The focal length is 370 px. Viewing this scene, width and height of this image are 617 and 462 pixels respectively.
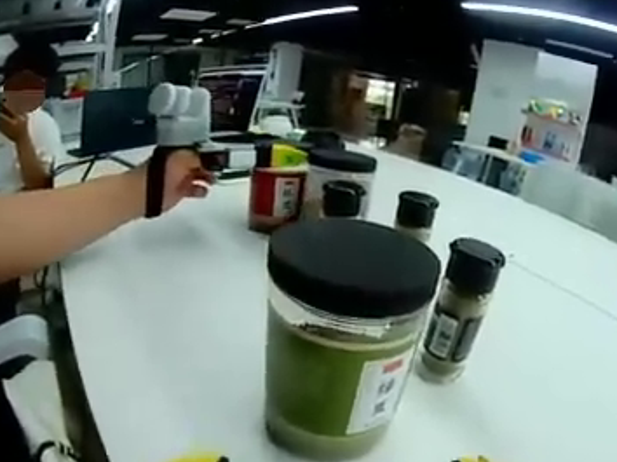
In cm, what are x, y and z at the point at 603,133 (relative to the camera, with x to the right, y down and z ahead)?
(388.1, -152.5, 366.0)

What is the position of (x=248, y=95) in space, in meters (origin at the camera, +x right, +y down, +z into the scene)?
(-0.151, -0.342, 0.867)

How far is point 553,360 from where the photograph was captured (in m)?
0.289

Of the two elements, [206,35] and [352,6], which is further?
[206,35]

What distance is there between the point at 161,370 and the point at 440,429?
205 millimetres

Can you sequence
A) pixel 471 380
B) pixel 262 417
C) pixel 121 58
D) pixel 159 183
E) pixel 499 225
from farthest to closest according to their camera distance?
pixel 121 58, pixel 499 225, pixel 159 183, pixel 471 380, pixel 262 417

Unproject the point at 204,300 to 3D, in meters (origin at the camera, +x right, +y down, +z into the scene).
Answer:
(-0.099, 0.064, 0.335)

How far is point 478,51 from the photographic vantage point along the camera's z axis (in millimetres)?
4639

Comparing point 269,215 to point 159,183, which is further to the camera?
point 269,215

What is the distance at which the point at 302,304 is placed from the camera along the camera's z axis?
15.2 centimetres

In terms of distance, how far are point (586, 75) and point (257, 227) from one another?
4263 mm

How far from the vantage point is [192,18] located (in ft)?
16.369

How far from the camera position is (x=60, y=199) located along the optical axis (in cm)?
33.1

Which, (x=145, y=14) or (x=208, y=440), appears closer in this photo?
(x=208, y=440)

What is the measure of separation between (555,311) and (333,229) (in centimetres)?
36.2

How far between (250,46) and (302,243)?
6340 mm

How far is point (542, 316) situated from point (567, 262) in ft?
0.913

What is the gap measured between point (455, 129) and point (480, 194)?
182.14 inches

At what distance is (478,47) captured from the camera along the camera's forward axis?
461.8 cm

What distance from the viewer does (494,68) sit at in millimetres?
4609

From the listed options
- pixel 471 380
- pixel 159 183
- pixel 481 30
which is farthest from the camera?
pixel 481 30

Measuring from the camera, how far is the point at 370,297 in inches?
5.58

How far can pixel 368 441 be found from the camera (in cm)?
18.0
